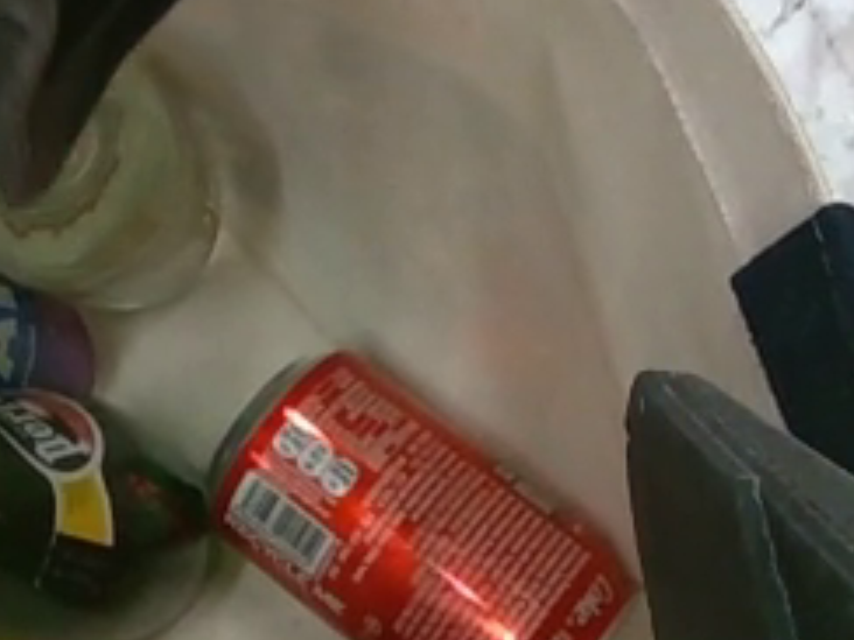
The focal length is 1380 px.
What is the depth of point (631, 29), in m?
0.228
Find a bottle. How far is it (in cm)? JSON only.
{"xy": [120, 232], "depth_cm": 38.3}
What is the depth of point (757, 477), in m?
0.109
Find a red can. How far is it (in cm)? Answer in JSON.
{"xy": [477, 592], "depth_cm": 35.3}
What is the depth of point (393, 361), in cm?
42.3
